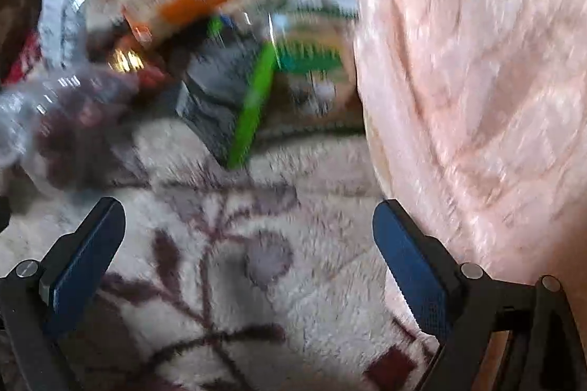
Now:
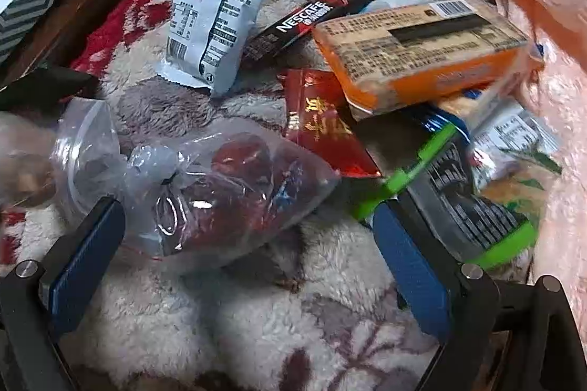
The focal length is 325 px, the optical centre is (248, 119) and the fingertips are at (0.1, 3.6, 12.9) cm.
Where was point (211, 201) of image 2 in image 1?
[49, 123]
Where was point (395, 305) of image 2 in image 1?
[218, 167]
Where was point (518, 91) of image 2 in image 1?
out of view
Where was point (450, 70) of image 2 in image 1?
out of view
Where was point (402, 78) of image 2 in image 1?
[163, 5]
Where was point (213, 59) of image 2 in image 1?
[68, 57]
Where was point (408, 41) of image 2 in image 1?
out of view
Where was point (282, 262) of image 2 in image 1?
[128, 164]
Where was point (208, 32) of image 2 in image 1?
[60, 41]
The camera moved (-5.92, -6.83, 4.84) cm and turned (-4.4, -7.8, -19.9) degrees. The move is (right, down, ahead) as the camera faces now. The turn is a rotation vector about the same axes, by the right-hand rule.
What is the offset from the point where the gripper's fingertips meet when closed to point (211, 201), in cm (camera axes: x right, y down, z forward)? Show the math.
Match in image 1: (49, 123)
Lens distortion: too large to triangulate
Estimated depth ≈ 10.6 cm
Right of the camera = (x - centre x) · depth / focal length = (211 - 248) · 10.6 / 325 = -1.2 cm
Down from the camera = (y - centre y) · depth / focal length = (201 - 119) · 10.6 / 325 = 2.7 cm
From the fingertips = (right, down, depth) - fingertips = (-1.2, 2.7, 10.6) - (0.1, 3.6, 12.9) = (-1.3, -0.9, -2.3) cm
Between the fingers? maybe
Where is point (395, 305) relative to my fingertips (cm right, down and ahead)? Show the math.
Match in image 1: (218, 167)
Lens distortion: too large to triangulate
Estimated depth ≈ 11.0 cm
Right of the camera ≈ 6.2 cm
Down from the camera ≈ 7.8 cm
From the fingertips = (right, down, depth) - fingertips = (6.2, 7.8, 11.0) - (0.1, 3.6, 12.9) = (6.1, 4.2, -1.9) cm
Between the fingers? no
